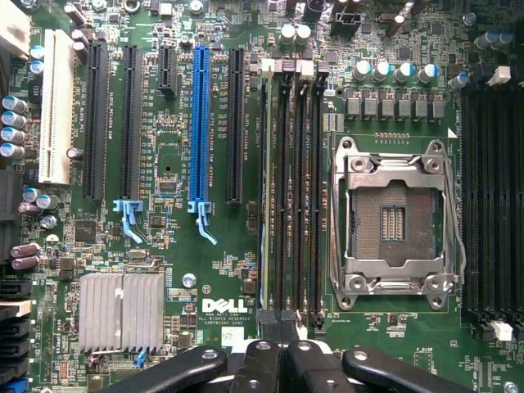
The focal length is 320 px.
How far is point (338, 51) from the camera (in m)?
0.202
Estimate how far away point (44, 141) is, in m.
0.178
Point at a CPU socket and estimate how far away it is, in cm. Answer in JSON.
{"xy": [393, 217], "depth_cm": 19.6}
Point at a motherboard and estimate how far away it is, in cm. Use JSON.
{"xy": [213, 270], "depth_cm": 19.4}
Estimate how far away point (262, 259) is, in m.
0.191
